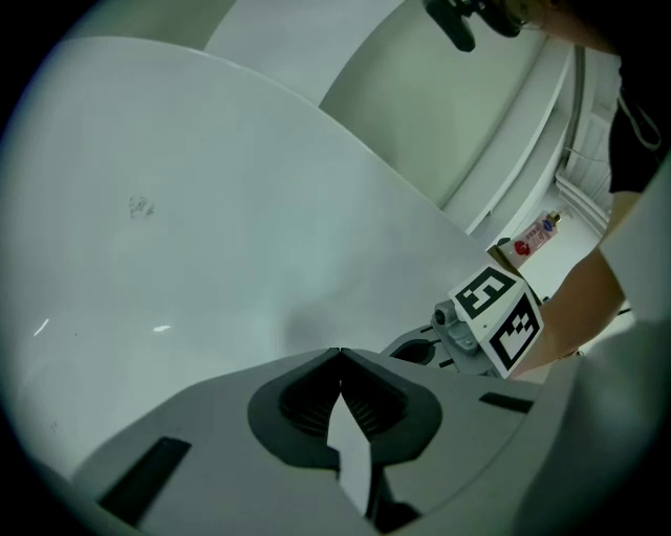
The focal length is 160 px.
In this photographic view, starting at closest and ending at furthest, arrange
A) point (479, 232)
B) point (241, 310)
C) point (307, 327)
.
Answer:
point (241, 310), point (307, 327), point (479, 232)

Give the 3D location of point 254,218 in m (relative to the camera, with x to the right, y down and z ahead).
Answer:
(-0.125, -0.077, 0.216)

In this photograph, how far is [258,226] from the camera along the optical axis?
0.732ft

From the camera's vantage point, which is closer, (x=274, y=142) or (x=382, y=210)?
(x=274, y=142)

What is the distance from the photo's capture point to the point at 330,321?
34.2cm

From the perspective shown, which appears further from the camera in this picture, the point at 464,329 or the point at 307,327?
the point at 307,327

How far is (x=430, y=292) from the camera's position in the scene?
329 mm

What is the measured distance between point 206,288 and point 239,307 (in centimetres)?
7.0

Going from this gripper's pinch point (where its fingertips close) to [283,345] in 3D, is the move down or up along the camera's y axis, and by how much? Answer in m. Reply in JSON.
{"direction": "down", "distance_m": 0.109}

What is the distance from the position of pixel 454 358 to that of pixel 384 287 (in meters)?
0.229

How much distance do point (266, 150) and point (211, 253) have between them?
0.177 m

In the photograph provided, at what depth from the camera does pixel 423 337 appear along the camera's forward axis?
0.164 m

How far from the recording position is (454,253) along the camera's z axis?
30.9 cm

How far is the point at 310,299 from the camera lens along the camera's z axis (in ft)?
1.064

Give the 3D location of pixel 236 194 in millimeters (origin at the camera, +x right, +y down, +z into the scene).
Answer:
(-147, -110, 195)

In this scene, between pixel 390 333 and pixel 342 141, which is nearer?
pixel 342 141

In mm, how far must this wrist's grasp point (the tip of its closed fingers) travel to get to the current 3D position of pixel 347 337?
260

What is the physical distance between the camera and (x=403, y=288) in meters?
0.342

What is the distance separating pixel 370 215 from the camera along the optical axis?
0.909 feet

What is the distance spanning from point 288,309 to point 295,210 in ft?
0.638

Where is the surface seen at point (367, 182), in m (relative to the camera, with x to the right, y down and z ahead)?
(0.050, -0.148, 0.246)

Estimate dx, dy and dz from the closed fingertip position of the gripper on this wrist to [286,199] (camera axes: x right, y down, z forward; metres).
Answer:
(-0.083, -0.157, 0.106)

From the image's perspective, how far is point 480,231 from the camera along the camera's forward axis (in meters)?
1.219

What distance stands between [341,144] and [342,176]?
0.047 metres

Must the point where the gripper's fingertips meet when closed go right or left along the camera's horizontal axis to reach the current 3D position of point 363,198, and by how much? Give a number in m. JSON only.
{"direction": "right", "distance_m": 0.036}

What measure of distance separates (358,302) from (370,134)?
0.466m

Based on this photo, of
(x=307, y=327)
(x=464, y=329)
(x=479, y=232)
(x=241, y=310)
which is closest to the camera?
(x=464, y=329)
